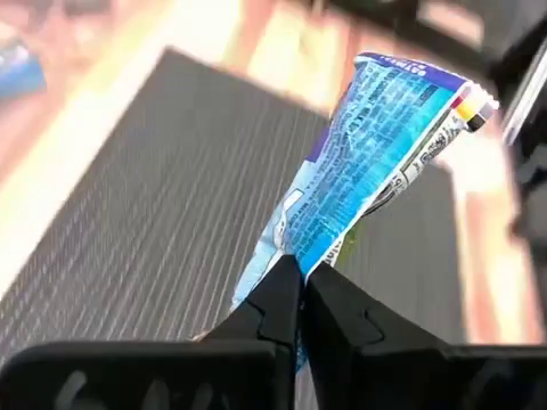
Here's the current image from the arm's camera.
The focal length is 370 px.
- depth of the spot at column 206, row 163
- 33.1 centimeters
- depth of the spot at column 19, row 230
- 25.0 centimeters
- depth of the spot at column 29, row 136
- 28.8 centimeters
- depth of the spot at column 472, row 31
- 63.1 centimeters
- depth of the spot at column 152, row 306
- 25.3 centimeters
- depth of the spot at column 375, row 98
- 10.5 centimeters
